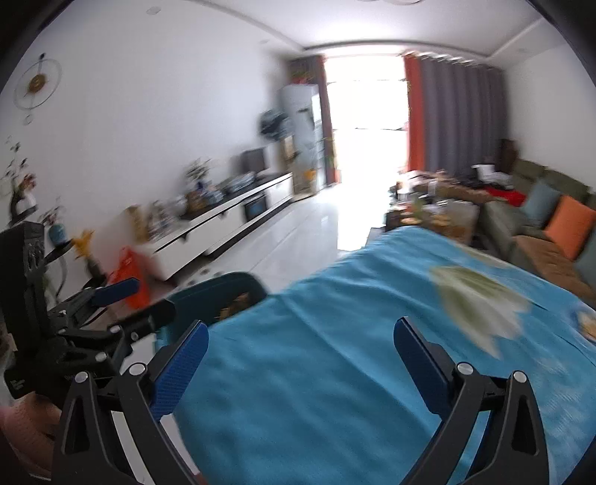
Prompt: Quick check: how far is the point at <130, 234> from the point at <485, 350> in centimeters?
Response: The vector from the point at <130, 234> to the point at <485, 350> has a length of 174cm.

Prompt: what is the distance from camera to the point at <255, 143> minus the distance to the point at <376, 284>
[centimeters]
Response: Subtracting the depth of the point at <376, 284> from that of the point at <255, 143> gives 213cm.

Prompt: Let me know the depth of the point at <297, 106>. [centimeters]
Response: From the lens, the point at <297, 106> is about 251cm away.

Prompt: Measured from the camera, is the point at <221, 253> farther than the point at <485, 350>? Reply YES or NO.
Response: YES

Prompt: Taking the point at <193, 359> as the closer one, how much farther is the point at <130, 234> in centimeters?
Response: The extra depth of the point at <130, 234> over the point at <193, 359> is 116cm.

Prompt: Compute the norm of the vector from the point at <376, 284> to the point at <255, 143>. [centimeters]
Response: The point at <376, 284> and the point at <255, 143> sit about 260cm from each other.

